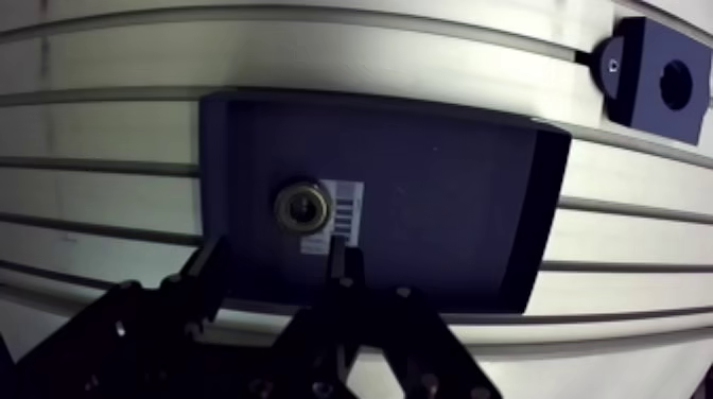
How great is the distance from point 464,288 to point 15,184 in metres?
0.361

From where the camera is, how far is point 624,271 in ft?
0.924

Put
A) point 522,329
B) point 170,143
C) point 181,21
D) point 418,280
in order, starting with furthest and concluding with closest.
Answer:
point 522,329
point 418,280
point 170,143
point 181,21

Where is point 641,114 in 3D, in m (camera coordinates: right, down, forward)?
(0.185, -0.062, 0.207)

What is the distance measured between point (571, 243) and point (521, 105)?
11.2cm

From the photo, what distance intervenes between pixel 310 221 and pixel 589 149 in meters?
0.193

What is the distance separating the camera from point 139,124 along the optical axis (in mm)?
234

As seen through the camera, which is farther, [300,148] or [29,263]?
[29,263]

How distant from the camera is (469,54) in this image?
222mm

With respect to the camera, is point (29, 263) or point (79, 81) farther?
point (29, 263)

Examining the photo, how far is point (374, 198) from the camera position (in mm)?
247

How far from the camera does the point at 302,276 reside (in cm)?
26.6

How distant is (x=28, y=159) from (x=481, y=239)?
347 mm

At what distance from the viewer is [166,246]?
0.265m

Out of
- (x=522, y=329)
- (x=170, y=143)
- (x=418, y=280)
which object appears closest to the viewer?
(x=170, y=143)

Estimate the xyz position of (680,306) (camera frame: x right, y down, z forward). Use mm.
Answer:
(325, 95, 297)

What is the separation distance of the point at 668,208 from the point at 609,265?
0.071 metres

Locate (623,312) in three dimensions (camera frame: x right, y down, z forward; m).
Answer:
(0.244, 0.092, 0.298)

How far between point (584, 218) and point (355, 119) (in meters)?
0.178

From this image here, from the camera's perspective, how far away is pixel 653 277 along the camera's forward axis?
28.3 centimetres

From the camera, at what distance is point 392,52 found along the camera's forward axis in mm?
222

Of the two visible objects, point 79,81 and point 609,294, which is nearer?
point 79,81

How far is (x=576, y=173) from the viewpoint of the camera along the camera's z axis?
0.248 m
